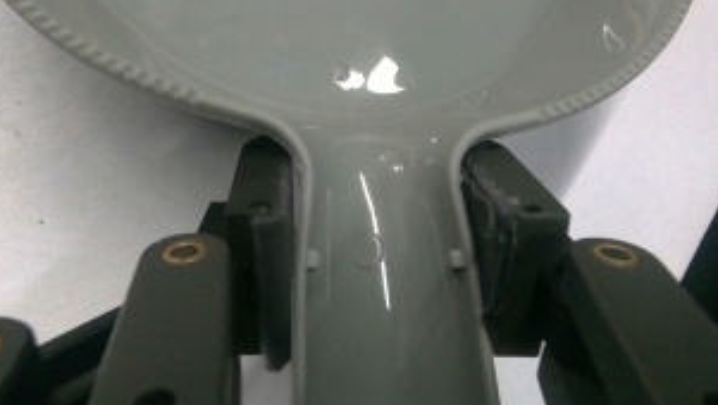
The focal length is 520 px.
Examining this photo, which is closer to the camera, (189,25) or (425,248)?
(425,248)

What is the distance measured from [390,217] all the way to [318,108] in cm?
3.9

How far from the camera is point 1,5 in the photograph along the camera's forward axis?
12.7 centimetres

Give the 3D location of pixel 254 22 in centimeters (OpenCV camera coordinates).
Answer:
(-2.6, -4.5, 13.0)

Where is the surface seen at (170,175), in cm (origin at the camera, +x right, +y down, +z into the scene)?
(-4.6, -0.7, 12.3)

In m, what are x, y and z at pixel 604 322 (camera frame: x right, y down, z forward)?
(0.031, 0.015, 0.066)

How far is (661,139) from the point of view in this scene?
0.159 meters

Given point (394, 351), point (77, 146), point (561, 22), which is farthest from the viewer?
point (561, 22)

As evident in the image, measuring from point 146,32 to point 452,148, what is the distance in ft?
0.247

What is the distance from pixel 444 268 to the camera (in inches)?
3.57

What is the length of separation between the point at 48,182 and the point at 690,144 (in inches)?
7.01

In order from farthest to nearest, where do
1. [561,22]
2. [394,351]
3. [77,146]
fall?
[561,22]
[77,146]
[394,351]

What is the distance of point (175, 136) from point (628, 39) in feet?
0.355

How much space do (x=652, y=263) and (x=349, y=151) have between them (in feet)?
0.180

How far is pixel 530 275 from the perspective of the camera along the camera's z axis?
83 mm

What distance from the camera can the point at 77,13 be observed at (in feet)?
0.338

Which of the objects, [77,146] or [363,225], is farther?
[77,146]

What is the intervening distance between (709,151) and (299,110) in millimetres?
128

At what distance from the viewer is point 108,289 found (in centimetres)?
11.2

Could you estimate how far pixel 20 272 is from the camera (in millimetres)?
109

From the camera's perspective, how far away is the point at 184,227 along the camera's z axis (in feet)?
0.394

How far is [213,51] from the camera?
0.124m

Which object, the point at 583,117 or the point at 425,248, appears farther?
the point at 583,117
